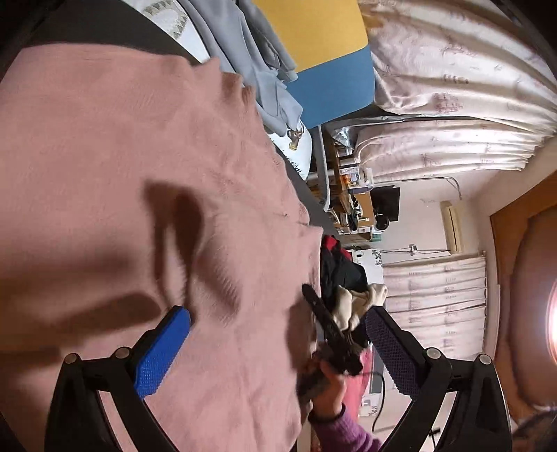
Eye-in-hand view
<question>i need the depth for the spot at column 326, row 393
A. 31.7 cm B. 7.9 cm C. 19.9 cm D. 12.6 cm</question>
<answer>A.</answer>
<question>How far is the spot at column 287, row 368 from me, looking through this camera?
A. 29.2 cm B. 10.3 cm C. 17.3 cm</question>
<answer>A.</answer>
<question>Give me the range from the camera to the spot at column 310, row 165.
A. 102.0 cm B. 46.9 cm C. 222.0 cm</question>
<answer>A.</answer>
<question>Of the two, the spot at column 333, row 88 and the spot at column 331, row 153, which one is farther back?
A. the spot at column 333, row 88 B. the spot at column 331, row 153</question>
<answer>B.</answer>
